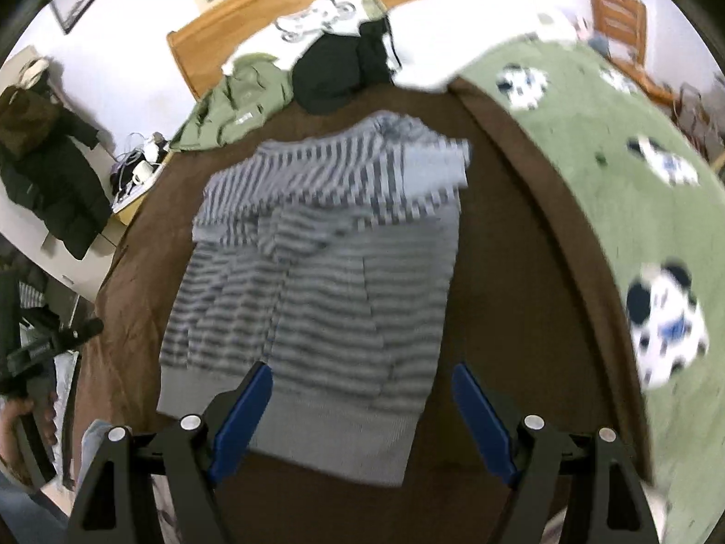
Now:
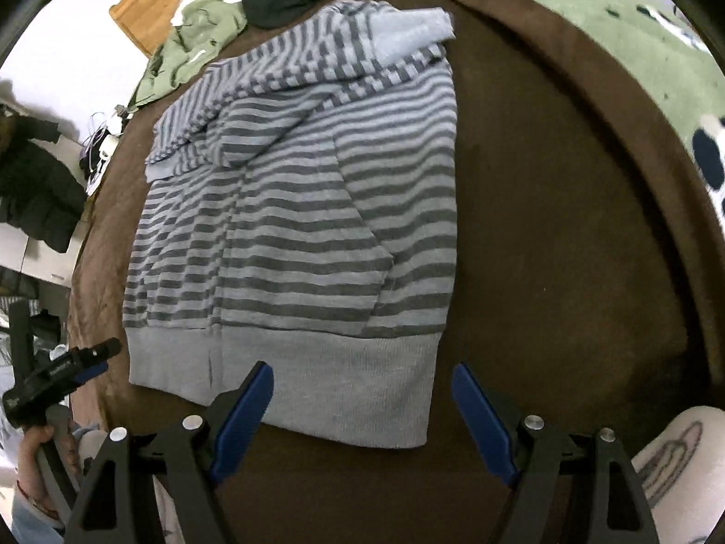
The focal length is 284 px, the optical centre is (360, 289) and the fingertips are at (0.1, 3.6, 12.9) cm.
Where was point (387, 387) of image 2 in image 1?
[380, 444]
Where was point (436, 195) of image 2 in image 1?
[430, 322]
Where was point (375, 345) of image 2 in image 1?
[376, 417]
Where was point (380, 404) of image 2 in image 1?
[374, 455]
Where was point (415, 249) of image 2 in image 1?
[411, 359]
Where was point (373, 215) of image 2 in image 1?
[384, 329]
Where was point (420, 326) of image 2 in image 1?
[407, 407]
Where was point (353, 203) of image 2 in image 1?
[372, 317]
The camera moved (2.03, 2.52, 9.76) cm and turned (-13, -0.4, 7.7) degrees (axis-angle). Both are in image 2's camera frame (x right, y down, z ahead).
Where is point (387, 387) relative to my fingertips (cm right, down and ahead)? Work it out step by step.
Same point in image 1: (380, 444)
Lens distortion: too large to triangulate
Depth ≈ 17.6 cm
Right of the camera ≈ 1.7 cm
Down from the camera ≈ 6.3 cm
From the fingertips = (right, down, depth) − fingertips = (1.7, 6.3, 17.6) − (0.1, 3.6, 12.9) = (1.6, 2.7, 4.7) cm
Would closing now pinch that exact spot? no
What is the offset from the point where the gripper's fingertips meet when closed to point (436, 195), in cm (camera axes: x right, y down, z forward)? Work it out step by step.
Same point in image 1: (430, 322)
Lens distortion: too large to triangulate
Depth ≈ 18.6 cm
Right of the camera ≈ 5.3 cm
Down from the camera ≈ -6.6 cm
From the fingertips = (right, down, depth) − fingertips = (5.3, -6.6, 18.6) − (0.1, 3.6, 12.9) = (5.2, -10.2, 5.7) cm
Would closing now pinch that exact spot? no
